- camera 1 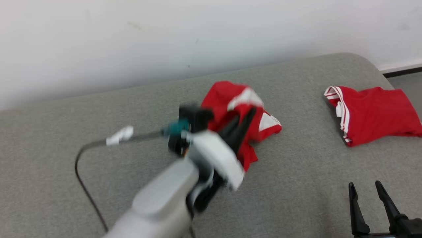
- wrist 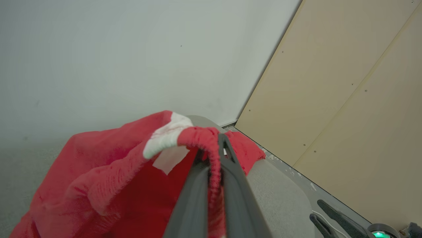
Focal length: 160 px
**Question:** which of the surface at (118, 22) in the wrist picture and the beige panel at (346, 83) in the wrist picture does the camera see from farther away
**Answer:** I think the beige panel at (346, 83) in the wrist picture.

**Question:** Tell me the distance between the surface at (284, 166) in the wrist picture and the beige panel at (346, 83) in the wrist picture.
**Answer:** Roughly 71 cm in a straight line.

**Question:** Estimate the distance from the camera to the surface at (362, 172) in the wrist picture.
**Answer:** About 103 cm.

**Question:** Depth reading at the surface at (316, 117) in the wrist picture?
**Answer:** 113 cm, roughly.

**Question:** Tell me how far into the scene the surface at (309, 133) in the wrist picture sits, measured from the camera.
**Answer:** It's about 118 cm away.

